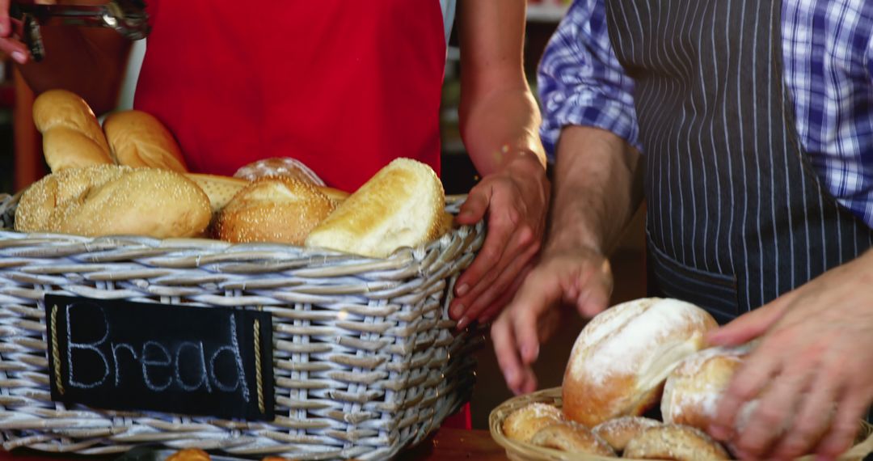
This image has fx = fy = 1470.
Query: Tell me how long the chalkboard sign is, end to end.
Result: approximately 20 centimetres
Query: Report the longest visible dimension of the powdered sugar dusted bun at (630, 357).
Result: approximately 14 centimetres
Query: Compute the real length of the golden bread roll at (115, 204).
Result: approximately 18 centimetres
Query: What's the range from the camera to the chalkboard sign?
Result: approximately 134 centimetres
